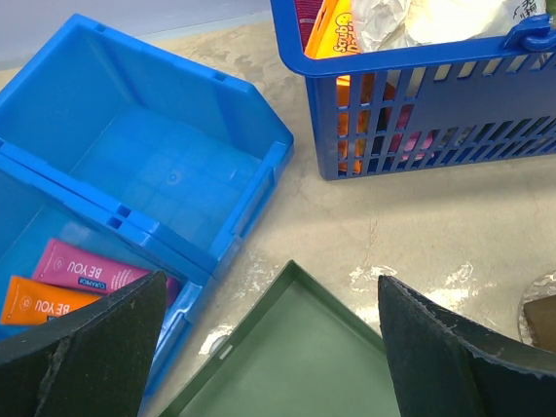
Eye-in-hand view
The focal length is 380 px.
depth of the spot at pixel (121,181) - 0.427 m
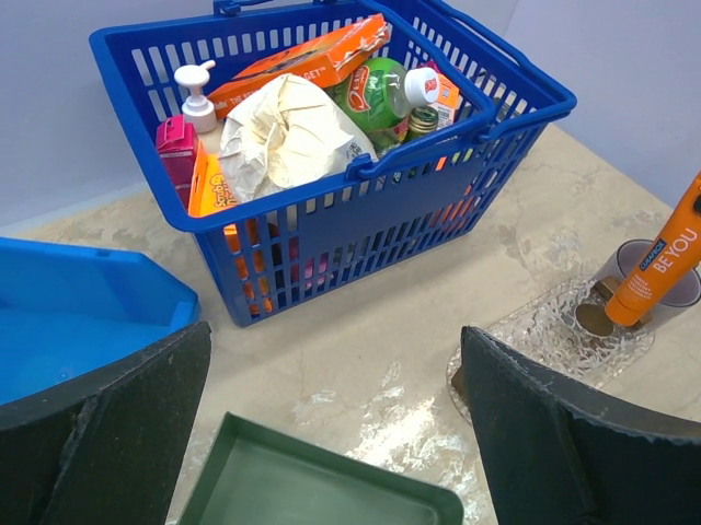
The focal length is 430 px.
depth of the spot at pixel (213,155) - 0.399 m
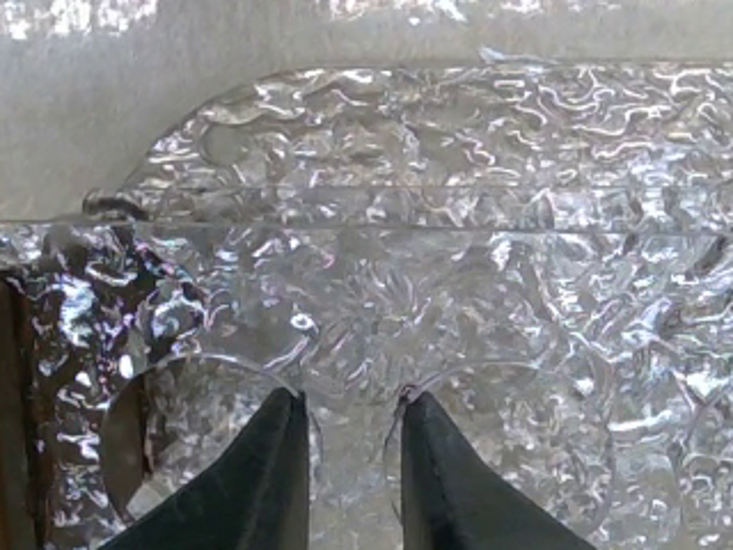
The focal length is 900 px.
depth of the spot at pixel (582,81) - 0.194 m
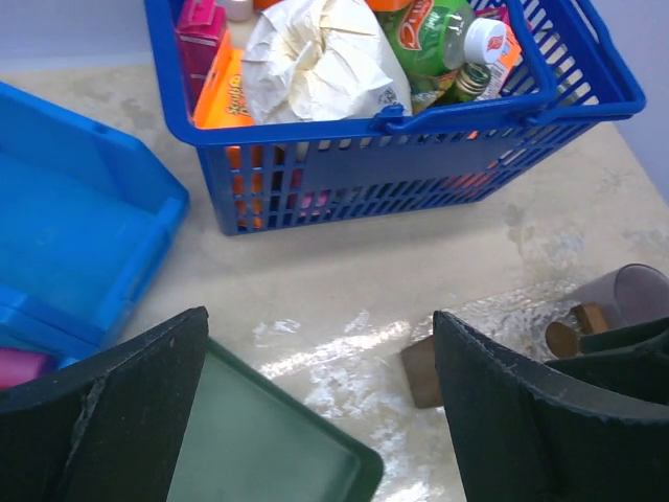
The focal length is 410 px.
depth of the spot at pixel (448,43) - 0.306 m
